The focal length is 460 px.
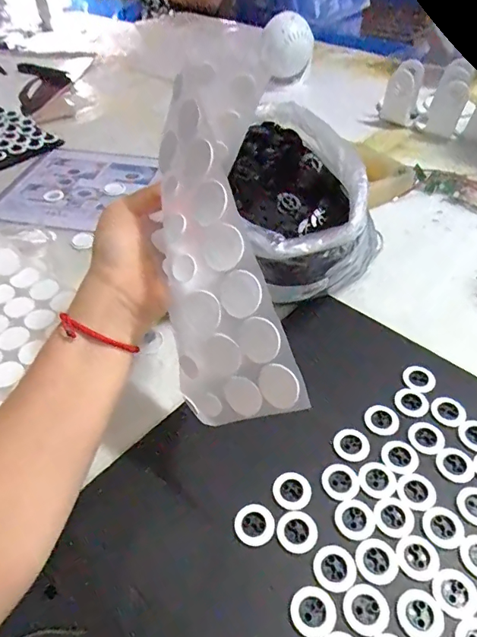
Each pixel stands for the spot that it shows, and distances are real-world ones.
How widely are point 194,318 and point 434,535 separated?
0.232 metres

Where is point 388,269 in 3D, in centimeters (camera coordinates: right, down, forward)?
(17.8, -5.8, 54.0)

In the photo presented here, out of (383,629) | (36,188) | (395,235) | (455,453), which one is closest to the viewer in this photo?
(383,629)

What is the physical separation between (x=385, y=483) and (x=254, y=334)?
172 mm

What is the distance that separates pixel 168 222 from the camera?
0.316 meters

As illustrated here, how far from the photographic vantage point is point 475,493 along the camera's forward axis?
0.348 metres

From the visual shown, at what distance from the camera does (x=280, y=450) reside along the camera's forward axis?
1.252 ft

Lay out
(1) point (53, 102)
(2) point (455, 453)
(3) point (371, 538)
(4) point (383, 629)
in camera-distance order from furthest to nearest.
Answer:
(1) point (53, 102) → (2) point (455, 453) → (3) point (371, 538) → (4) point (383, 629)

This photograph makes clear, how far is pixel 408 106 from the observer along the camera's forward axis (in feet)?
2.548

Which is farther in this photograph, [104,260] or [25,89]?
[25,89]

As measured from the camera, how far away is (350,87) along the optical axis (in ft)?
3.243

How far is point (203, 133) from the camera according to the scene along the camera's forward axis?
11.43 inches

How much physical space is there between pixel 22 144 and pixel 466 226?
0.706 m

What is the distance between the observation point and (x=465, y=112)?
2.389 feet

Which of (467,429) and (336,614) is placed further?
(467,429)

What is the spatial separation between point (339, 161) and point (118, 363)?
274 millimetres

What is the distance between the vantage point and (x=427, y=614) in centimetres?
29.4

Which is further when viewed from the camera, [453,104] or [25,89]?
[25,89]

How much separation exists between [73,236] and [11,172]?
0.226 metres

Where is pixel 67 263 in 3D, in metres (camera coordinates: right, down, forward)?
(-0.204, -0.066, 0.545)

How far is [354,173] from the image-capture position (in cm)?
41.2

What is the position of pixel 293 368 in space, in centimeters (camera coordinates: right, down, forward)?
(3.3, 3.0, 27.1)

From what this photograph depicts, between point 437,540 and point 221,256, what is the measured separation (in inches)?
9.96
